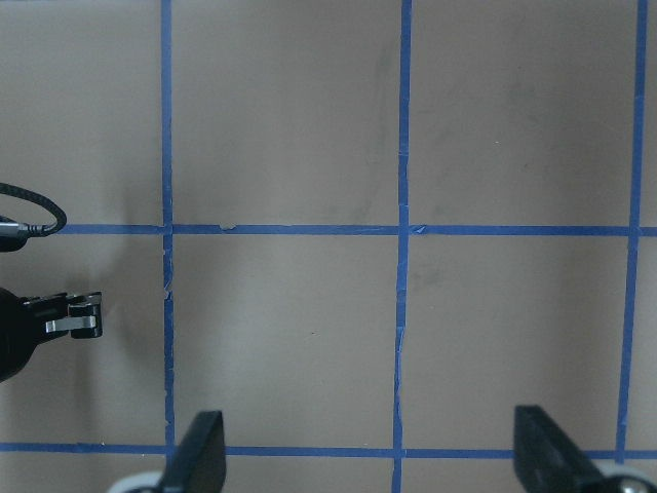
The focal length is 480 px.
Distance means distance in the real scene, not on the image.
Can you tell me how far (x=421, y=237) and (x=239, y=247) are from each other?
18.7 centimetres

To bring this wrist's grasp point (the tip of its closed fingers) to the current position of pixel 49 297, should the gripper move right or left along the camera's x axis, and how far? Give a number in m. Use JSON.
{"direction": "left", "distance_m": 0.249}

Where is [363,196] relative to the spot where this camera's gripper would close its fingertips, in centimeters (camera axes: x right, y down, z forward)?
(2.2, -11.0, 32.6)

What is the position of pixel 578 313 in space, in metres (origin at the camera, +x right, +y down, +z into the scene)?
(0.257, 0.068, 0.492)

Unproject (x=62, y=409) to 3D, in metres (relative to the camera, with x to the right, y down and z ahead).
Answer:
(-0.287, 0.173, 0.510)

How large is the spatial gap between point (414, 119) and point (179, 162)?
0.242 metres

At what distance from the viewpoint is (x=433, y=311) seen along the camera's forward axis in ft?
1.622

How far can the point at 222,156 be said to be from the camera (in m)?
0.485

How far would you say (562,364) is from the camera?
49.7 cm

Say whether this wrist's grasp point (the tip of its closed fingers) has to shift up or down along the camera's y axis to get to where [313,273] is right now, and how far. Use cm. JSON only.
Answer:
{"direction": "up", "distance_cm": 3.1}

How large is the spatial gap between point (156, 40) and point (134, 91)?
0.055 meters

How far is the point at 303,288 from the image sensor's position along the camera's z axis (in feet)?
1.624

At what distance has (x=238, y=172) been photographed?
0.486 metres

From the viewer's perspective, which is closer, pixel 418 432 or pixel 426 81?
pixel 426 81

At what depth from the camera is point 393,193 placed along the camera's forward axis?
0.485m

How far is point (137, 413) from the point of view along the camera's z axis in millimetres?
509

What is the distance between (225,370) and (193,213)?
16.8cm

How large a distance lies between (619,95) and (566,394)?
1.019ft

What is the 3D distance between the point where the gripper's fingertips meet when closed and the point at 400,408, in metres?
0.367

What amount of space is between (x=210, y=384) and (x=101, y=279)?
6.25 inches

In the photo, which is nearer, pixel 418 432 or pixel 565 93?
pixel 565 93

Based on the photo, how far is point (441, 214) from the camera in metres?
0.486

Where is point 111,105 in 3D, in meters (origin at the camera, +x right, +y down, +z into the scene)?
(-0.221, -0.144, 0.483)

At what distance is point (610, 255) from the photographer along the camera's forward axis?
487 millimetres
